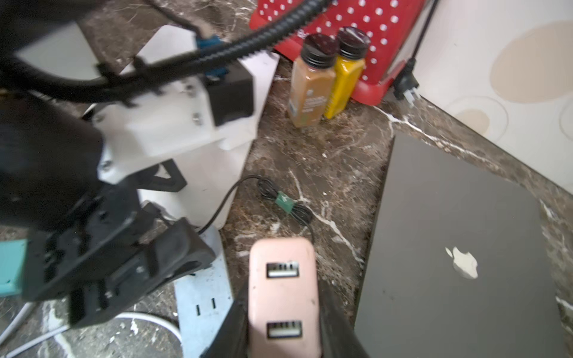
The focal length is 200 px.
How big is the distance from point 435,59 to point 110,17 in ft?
1.978

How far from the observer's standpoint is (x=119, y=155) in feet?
0.350

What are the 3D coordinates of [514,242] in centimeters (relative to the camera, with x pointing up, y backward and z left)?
(-7.7, -25.2, -28.8)

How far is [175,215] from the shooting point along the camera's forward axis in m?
0.212

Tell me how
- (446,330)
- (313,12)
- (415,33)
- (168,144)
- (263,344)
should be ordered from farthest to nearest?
(415,33)
(446,330)
(168,144)
(313,12)
(263,344)

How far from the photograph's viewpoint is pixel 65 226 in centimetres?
10.1

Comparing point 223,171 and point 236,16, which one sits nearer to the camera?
point 223,171

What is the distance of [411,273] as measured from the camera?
0.711ft

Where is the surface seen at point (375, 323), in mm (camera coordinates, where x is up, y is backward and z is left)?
(-130, -191, -86)

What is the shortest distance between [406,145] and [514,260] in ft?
0.584

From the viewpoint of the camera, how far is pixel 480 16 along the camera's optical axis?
30.8 centimetres

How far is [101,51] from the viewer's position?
1.062ft

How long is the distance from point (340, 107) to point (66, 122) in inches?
11.72

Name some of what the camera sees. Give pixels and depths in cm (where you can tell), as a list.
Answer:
- pale grey power strip (201, 297): 17.1 cm
- brown marble counter (325, 161): 28.5 cm
- brown bottle (309, 80): 23.5 cm
- red polka-dot toaster (341, 27)
- yellow bottle (344, 78): 25.7 cm
- green tie (283, 203)

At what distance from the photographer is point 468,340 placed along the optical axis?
196 mm

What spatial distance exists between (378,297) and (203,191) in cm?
21.2

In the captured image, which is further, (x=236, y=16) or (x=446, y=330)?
(x=236, y=16)

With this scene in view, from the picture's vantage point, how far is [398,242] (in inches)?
9.09
